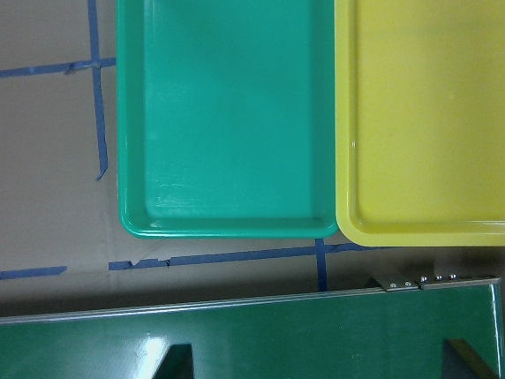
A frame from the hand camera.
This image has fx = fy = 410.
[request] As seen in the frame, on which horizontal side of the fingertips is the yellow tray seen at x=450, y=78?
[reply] Right
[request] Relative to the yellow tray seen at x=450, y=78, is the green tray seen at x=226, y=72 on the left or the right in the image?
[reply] Left
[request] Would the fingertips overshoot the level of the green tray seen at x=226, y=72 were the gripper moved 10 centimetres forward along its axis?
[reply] Nope
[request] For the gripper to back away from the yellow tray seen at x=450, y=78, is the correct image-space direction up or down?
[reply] Down
